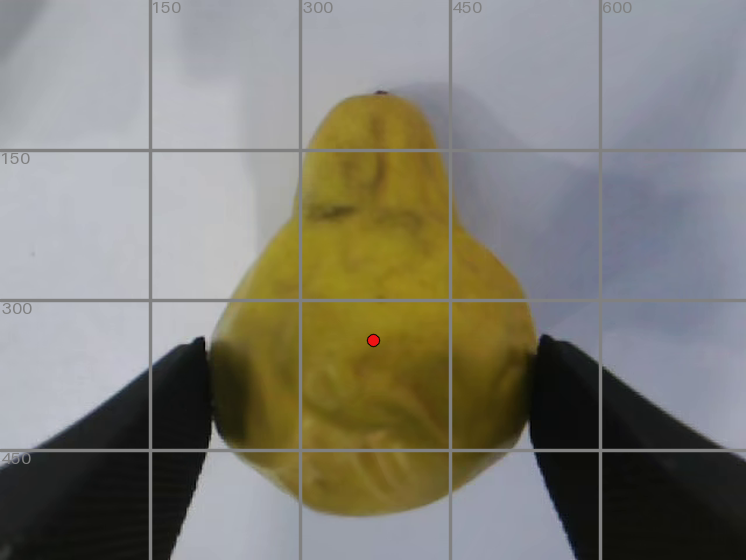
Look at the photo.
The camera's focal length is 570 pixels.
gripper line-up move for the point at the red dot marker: 0.0 in to the right, then 0.8 in up
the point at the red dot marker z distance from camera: 3.9 in
